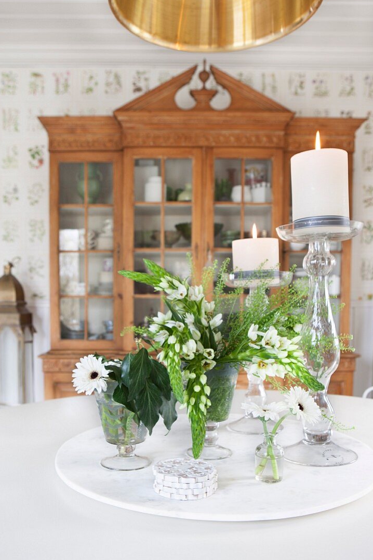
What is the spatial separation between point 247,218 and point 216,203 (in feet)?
0.68

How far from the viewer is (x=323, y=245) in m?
0.93

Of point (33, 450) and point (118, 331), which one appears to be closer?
point (33, 450)

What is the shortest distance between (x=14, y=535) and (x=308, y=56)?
3270 millimetres

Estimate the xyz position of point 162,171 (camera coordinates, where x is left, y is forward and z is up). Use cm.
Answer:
(13, 278, 61)

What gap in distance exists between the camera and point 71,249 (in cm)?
287

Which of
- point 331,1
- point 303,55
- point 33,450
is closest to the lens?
point 33,450

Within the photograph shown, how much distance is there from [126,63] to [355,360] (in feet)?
7.78

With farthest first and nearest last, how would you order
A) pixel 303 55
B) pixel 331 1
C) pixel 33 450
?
pixel 303 55, pixel 331 1, pixel 33 450

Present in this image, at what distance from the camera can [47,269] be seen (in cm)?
318

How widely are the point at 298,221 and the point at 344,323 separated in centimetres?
211

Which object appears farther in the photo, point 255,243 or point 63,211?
point 63,211

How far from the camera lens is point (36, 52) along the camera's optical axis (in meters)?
3.16

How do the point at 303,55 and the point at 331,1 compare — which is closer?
the point at 331,1

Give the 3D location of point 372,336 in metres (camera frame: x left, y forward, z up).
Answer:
(-1.22, 3.20, -0.37)

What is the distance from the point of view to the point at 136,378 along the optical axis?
2.61ft

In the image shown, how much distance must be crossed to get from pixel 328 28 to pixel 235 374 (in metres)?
2.74

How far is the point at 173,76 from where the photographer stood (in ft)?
10.4

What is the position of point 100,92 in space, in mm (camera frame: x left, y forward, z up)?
(560, 3175, 1210)

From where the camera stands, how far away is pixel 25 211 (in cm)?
318

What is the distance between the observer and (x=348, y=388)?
279 cm

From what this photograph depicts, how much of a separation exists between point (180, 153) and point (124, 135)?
1.06 ft

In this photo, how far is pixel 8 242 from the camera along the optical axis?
10.5 feet
